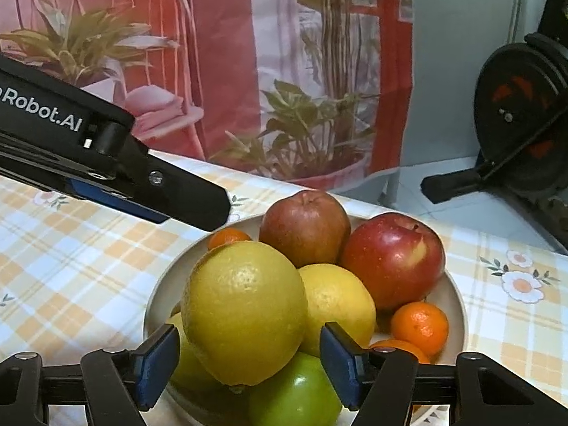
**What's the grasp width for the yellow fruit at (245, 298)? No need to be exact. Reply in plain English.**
The real-world width of the yellow fruit at (245, 298) is close to 0.05 m.

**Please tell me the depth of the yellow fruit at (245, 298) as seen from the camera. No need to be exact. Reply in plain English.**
The yellow fruit at (245, 298) has a depth from the camera of 0.13 m.

